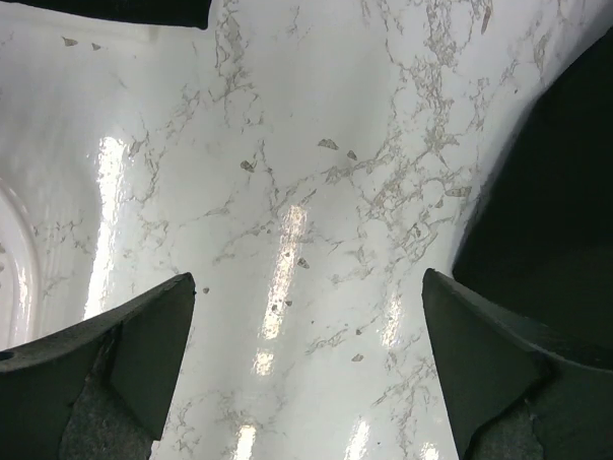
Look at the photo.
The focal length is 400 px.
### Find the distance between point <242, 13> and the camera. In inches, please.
10.0 inches

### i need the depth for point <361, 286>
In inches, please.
13.0 inches

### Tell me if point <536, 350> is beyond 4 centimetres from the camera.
Yes

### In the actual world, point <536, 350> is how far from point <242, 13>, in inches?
10.1 inches

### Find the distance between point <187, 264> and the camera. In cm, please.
28.0 centimetres

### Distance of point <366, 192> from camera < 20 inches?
Yes

